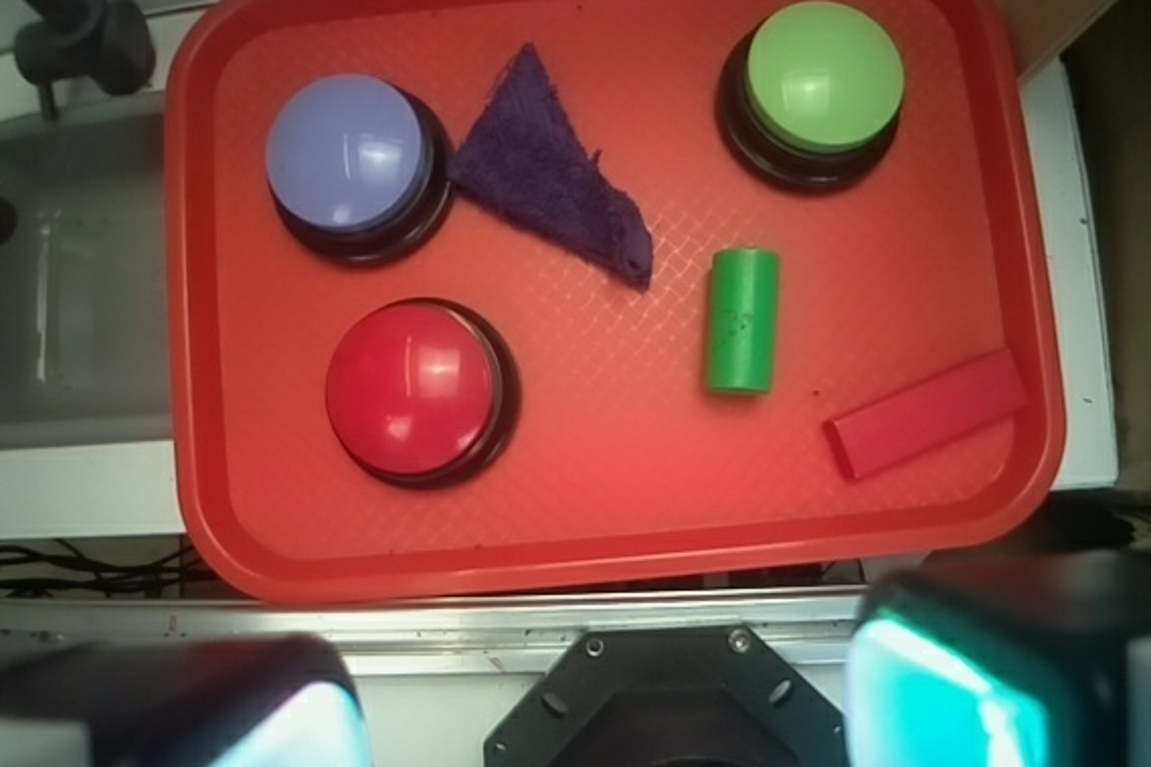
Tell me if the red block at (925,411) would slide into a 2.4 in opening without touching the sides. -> yes
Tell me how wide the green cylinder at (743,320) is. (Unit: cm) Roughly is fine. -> Probably around 3 cm.
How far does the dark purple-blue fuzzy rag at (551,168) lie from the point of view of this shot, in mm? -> 301 mm or so.
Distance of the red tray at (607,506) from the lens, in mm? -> It's about 304 mm away.
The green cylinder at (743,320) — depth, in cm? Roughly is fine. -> The green cylinder at (743,320) sits about 29 cm away.
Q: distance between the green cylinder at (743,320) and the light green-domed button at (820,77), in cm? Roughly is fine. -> Roughly 11 cm in a straight line.
